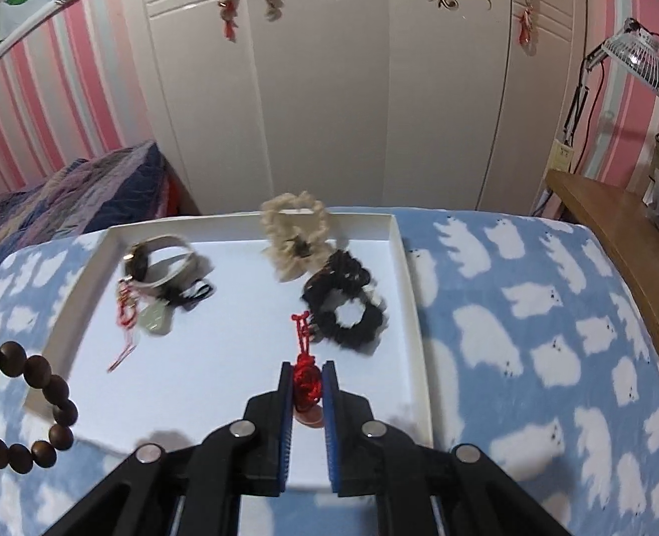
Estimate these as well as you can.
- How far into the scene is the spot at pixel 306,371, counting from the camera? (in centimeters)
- Approx. 11.6 cm.
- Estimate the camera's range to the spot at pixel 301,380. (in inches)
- Approx. 4.5 in.
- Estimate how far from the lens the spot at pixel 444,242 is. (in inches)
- Approx. 12.6 in.
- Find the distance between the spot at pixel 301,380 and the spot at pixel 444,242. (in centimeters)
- Approx. 25.8 cm.
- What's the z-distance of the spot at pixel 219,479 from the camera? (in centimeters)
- Approx. 5.5 cm.
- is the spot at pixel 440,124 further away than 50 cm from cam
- Yes.
